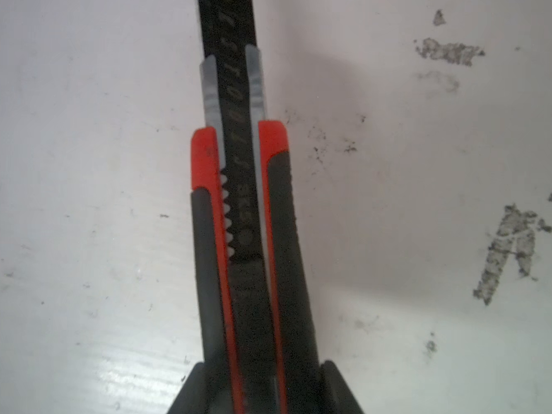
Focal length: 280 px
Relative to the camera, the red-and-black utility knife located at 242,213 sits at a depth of 8.2 cm.
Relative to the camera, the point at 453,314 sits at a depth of 13.7 cm.
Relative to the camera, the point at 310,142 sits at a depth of 13.2 cm.
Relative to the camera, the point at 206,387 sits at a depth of 7.5 cm.
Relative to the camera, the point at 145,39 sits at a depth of 12.7 cm.
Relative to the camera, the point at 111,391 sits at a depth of 13.1 cm.
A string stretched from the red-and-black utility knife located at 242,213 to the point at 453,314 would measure 12.0 cm.
